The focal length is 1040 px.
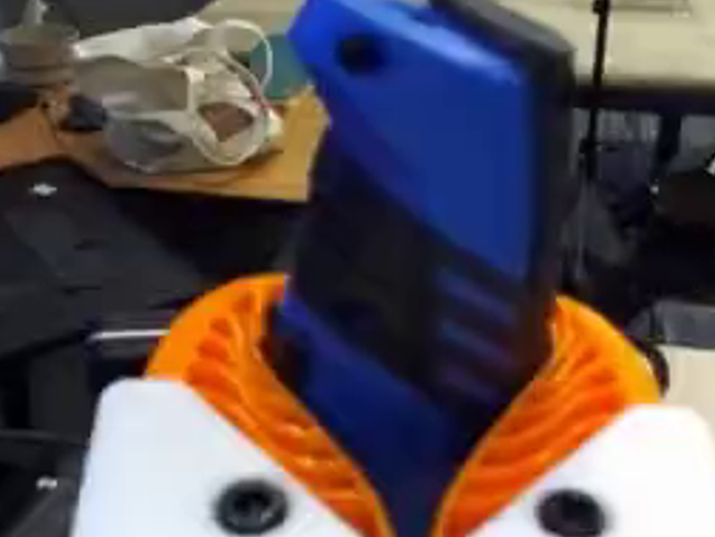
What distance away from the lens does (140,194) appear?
134.3cm

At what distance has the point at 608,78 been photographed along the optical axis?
1.875m

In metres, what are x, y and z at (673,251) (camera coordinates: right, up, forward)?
(0.698, 0.038, 2.271)

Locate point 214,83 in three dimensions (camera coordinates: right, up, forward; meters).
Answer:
(-0.186, 0.242, 1.350)

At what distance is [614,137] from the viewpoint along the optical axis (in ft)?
9.611

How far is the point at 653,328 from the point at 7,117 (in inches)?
41.41

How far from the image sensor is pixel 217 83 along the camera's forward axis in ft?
4.431

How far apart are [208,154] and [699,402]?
0.757 metres

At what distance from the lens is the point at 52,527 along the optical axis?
14.38 inches

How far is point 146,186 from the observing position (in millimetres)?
1329

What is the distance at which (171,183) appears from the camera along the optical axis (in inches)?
52.43

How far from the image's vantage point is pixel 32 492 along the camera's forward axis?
1.253 feet

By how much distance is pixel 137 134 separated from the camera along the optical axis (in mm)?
1338

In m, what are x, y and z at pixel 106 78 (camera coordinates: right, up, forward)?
(-0.327, 0.249, 1.354)

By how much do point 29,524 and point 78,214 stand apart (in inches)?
26.17
